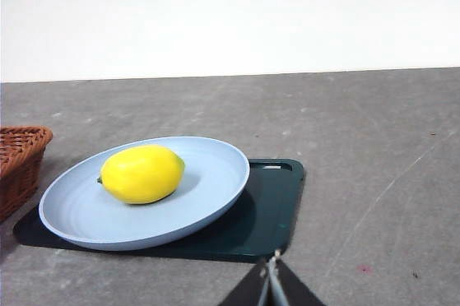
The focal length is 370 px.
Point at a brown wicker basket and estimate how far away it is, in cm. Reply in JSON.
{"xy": [19, 191], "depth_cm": 38.9}
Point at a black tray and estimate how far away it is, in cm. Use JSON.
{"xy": [255, 228], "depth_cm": 33.2}
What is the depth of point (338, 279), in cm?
28.1
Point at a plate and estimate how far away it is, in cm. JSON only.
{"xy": [77, 209], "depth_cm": 36.5}
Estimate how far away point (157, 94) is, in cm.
69.2
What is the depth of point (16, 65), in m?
0.82
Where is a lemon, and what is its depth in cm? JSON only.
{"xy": [140, 174], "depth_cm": 34.1}
